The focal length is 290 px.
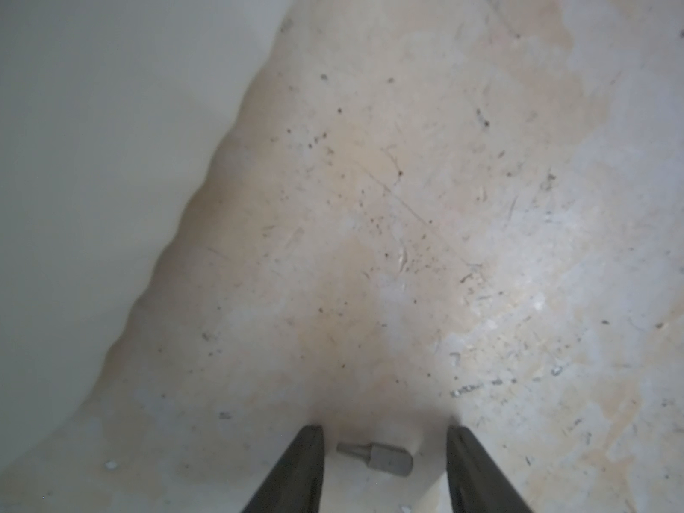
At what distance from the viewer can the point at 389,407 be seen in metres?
0.087

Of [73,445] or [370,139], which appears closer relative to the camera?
[370,139]

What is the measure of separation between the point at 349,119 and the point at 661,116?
79 millimetres

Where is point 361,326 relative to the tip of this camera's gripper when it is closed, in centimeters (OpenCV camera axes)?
(-0.5, -3.4, -1.0)

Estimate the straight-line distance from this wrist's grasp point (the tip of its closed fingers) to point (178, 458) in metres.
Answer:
0.064

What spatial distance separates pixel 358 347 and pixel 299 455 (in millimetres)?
30

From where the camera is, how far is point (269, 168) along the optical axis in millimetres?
78

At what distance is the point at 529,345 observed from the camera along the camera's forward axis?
7.9cm

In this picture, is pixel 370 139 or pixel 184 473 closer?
pixel 370 139

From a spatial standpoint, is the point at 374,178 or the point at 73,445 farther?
the point at 73,445

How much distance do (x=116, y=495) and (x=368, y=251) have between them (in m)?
0.116

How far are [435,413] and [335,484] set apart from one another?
0.134 feet

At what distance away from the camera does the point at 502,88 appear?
0.224 feet

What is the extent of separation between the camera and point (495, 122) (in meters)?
0.070

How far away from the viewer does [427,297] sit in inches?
3.15

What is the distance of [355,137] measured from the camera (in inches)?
2.94

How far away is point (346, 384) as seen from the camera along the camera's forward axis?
3.42 inches

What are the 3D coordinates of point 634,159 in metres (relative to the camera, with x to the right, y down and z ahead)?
(0.076, -0.024, 0.068)

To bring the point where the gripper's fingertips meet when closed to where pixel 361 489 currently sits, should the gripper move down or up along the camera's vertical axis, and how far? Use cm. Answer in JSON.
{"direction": "down", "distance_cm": 2.0}

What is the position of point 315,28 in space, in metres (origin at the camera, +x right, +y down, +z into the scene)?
(-0.006, -0.051, 0.071)

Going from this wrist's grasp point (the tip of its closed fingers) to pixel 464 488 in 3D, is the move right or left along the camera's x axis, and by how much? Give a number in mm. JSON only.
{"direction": "right", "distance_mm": 22}

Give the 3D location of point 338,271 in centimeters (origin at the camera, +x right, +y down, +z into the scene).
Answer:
(0.0, 0.4, 8.1)

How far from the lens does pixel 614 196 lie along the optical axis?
0.229ft

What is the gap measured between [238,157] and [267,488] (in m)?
0.075
